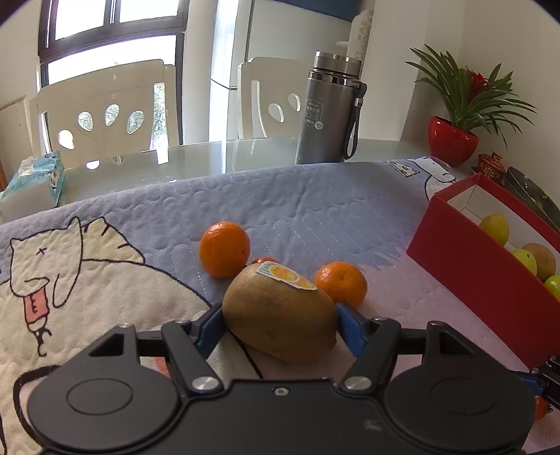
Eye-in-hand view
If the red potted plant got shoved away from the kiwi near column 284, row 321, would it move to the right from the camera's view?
yes

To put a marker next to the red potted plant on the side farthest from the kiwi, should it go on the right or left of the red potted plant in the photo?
right

